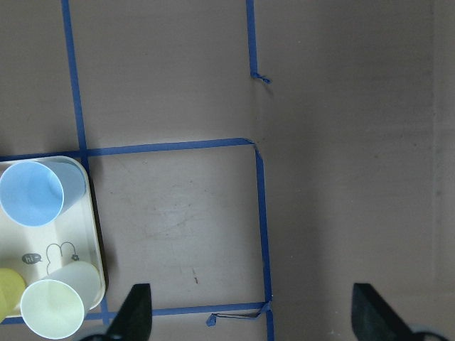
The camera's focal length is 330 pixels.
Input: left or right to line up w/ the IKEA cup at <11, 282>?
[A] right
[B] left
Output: [B] left
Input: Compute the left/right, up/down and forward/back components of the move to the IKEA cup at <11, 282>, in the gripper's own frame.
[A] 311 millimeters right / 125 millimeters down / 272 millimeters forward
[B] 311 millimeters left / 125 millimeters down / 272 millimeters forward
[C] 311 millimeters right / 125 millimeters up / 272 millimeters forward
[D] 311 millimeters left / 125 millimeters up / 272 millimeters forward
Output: [B] 311 millimeters left / 125 millimeters down / 272 millimeters forward
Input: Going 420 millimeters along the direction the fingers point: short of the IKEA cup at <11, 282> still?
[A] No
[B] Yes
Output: [A] No
